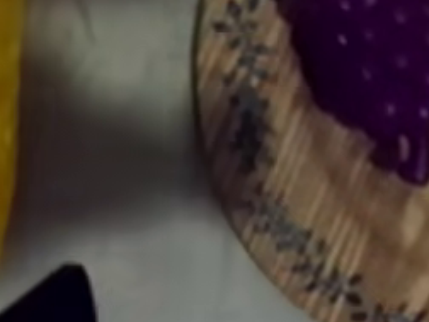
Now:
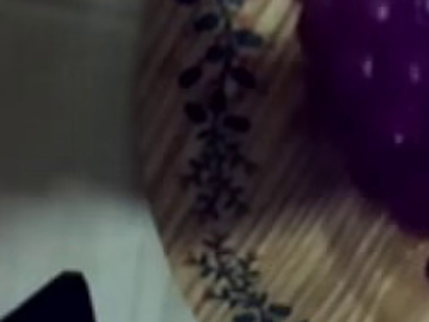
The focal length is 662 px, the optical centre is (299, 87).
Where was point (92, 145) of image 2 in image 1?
[172, 135]
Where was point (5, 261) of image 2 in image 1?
[105, 243]
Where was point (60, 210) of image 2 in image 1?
[149, 190]
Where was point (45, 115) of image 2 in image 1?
[136, 119]
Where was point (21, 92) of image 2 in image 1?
[117, 105]
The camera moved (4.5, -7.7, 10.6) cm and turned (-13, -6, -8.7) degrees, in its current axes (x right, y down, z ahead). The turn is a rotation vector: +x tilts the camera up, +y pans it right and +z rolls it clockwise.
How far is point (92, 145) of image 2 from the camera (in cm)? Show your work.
Same point in image 1: (172, 135)
Lens distortion: too large to triangulate
Estimated depth ≈ 21.9 cm
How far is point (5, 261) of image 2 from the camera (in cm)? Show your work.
Same point in image 1: (105, 243)
Lens distortion: too large to triangulate
Estimated depth ≈ 23.5 cm
